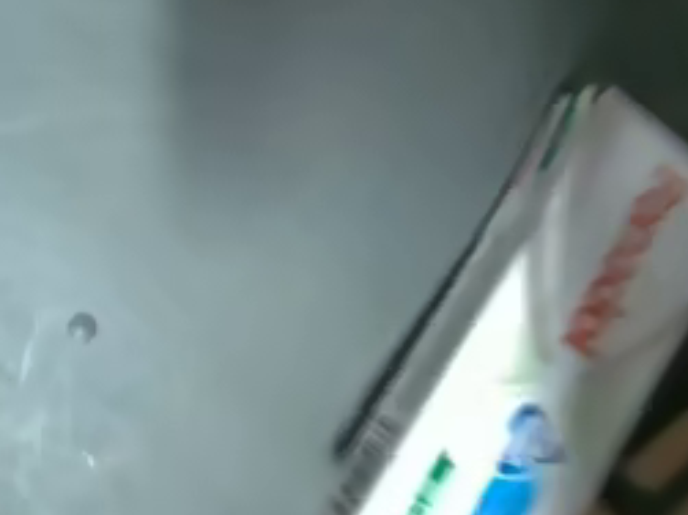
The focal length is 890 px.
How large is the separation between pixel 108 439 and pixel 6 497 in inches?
1.09

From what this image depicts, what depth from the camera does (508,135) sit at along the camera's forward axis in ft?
0.713

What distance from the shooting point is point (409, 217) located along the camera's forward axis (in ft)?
0.716

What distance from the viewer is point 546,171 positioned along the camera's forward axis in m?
0.206

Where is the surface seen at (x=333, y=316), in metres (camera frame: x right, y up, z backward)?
(-0.002, -0.015, -0.221)

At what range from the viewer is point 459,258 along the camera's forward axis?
0.729ft

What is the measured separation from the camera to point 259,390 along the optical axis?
222 millimetres

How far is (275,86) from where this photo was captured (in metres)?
0.207

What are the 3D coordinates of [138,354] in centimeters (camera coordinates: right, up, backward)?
(-4.9, -2.3, -21.5)

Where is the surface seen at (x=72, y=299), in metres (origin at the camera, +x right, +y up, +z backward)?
(-0.063, -0.010, -0.210)

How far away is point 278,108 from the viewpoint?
20.8cm

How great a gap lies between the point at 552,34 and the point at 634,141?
1.30 inches

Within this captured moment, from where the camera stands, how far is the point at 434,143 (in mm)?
215

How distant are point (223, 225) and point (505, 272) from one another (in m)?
0.067

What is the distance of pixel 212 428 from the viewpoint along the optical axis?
0.222 meters

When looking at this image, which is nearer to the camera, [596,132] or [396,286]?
[596,132]

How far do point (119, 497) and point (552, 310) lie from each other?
11.5cm

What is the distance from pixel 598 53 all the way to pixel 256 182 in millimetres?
89

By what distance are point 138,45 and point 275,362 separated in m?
0.081
